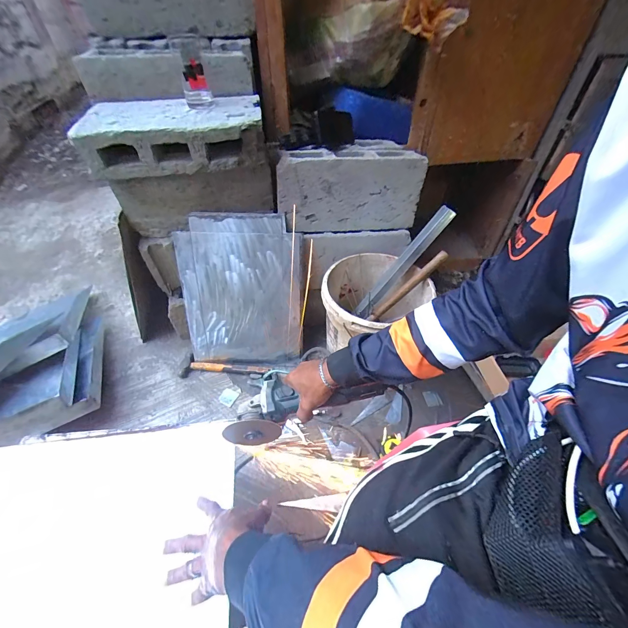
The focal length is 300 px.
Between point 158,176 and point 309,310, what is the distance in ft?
1.873

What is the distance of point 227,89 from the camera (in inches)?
28.35

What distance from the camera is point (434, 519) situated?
0.885ft

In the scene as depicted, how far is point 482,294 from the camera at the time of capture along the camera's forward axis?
35.4 cm

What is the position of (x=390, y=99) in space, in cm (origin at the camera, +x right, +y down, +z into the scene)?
(24.3, -68.4, 94.9)

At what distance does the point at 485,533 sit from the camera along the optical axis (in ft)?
0.843

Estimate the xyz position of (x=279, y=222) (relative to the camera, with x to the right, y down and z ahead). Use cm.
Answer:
(-9.4, -24.8, 80.6)

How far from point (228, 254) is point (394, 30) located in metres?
0.740

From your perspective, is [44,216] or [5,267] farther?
[44,216]

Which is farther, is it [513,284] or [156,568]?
[156,568]

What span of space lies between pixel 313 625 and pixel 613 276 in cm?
29.9

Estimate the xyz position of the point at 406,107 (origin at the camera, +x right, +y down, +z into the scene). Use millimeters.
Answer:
(315, -703, 1012)

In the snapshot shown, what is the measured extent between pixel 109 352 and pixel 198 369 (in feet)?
1.098

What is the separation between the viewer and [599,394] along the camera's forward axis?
20.6 centimetres

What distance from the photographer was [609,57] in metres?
0.862

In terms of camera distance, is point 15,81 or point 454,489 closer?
point 454,489

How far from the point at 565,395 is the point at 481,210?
116.7 centimetres

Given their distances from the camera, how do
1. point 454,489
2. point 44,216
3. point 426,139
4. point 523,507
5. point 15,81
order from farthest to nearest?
point 15,81, point 44,216, point 426,139, point 454,489, point 523,507

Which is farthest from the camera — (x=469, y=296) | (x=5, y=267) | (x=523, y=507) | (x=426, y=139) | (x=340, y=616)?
(x=5, y=267)

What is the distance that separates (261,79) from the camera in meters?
0.842

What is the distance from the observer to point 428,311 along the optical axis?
416mm

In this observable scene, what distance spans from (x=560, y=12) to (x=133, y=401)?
1.662 metres

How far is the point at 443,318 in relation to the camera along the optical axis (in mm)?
387
